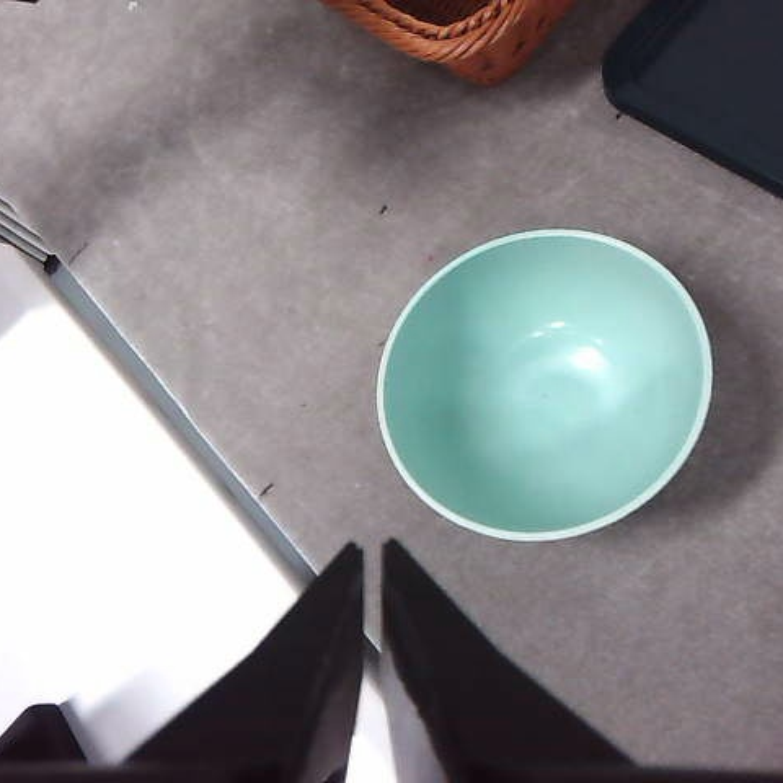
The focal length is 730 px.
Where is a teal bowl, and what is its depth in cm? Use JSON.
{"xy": [545, 374], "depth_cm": 31.8}
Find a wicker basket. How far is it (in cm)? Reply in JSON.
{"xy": [483, 39], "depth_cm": 32.3}
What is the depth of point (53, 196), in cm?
50.0
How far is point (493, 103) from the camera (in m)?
0.381
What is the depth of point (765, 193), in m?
0.311
